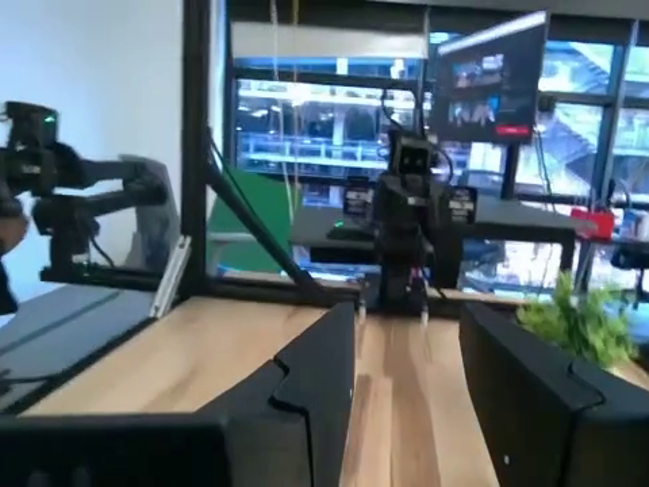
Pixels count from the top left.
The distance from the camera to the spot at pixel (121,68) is 211.4 cm.
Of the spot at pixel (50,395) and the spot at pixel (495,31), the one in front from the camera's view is the spot at pixel (50,395).
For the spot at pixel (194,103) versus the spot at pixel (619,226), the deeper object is the spot at pixel (619,226).
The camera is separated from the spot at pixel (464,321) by 9.8 cm.
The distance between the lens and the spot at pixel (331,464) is 7.7 cm.
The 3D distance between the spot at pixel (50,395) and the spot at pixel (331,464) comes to 52.2 cm.
